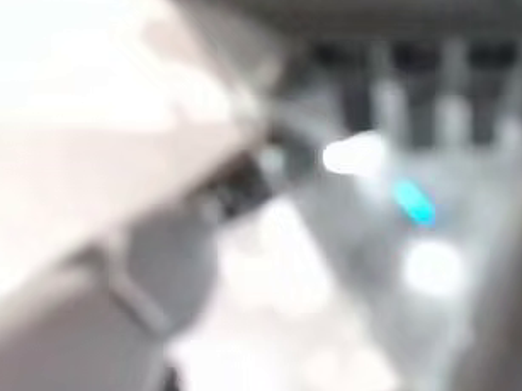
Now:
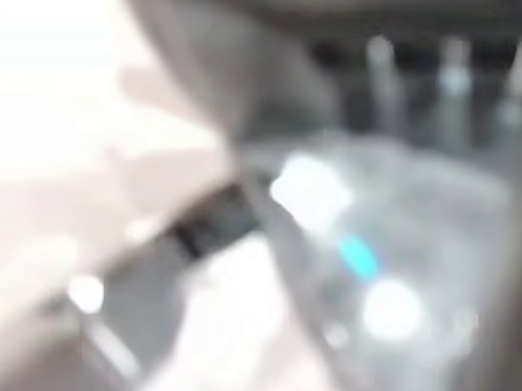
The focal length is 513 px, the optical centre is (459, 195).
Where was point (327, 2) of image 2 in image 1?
on the gripper
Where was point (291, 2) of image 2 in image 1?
on the gripper
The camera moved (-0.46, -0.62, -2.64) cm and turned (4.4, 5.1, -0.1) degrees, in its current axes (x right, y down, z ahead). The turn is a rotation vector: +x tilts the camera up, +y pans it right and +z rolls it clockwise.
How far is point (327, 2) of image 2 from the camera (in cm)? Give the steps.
Match in image 1: it moves with the camera, so can't triangulate
Estimated depth ≈ 6.4 cm
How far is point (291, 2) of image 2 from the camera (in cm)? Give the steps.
Match in image 1: it moves with the camera, so can't triangulate
Estimated depth ≈ 6.5 cm
